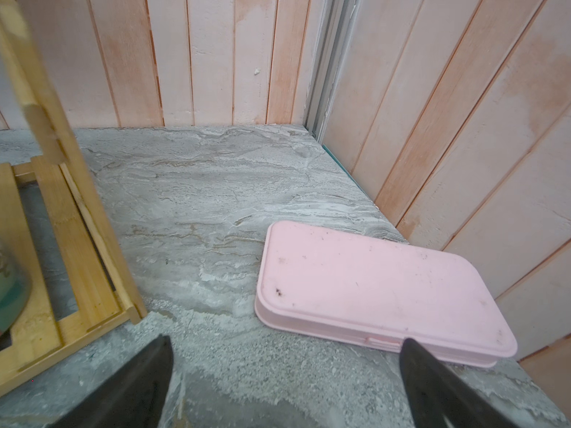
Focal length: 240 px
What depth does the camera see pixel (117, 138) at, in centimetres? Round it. About 35 centimetres.
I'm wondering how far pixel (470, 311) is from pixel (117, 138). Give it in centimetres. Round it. About 46 centimetres.
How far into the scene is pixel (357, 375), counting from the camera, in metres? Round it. About 0.18 metres.
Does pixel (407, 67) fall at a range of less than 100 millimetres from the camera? No.
